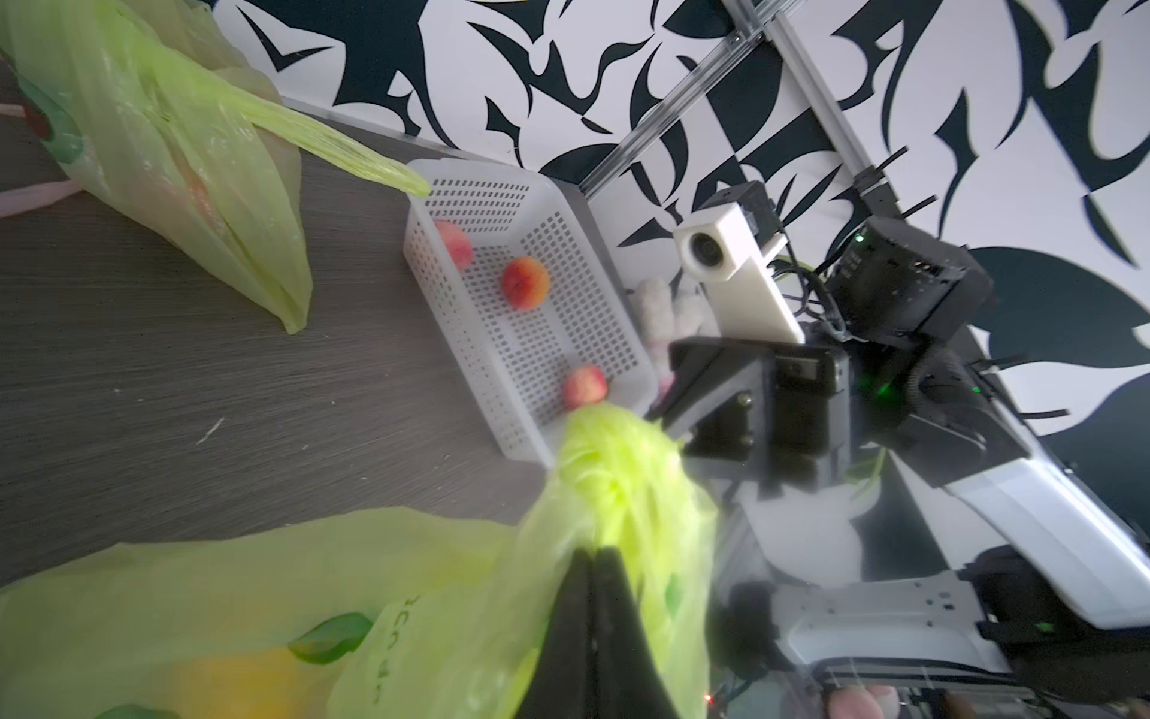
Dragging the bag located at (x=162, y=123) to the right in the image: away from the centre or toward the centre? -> toward the centre
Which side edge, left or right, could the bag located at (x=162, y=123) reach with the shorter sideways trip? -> left
